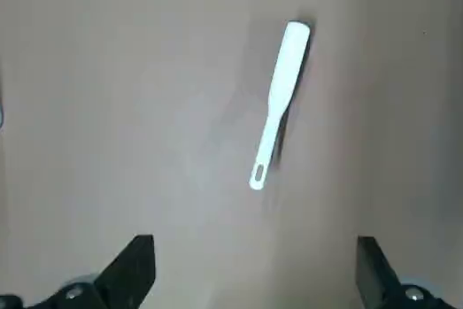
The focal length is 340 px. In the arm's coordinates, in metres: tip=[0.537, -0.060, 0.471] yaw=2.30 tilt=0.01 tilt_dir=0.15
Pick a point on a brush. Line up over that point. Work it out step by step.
Brush: pixel (284, 81)
Spot straight below the gripper: (276, 126)
Offset right in the image ≈ 0.013 m
Offset up in the image ≈ 0.074 m
Image right, in the arm's axes = (cos(yaw), sin(yaw)) = (cos(2.30), sin(2.30)) = (-0.666, 0.746)
Image up, in the arm's axes = (-sin(yaw), cos(yaw)) = (-0.746, -0.666)
Move = offset right * image right + offset up * image up = 0.013 * (-0.666, 0.746) + 0.074 * (-0.746, -0.666) = (-0.064, -0.040) m
Goal = tip + move = (0.537, -0.060) + (-0.064, -0.040) = (0.473, -0.100) m
Distance to move = sqrt((-0.064)^2 + (-0.040)^2) = 0.075 m
Lined up already (within 0.02 m)? 0.075 >= 0.02, so no
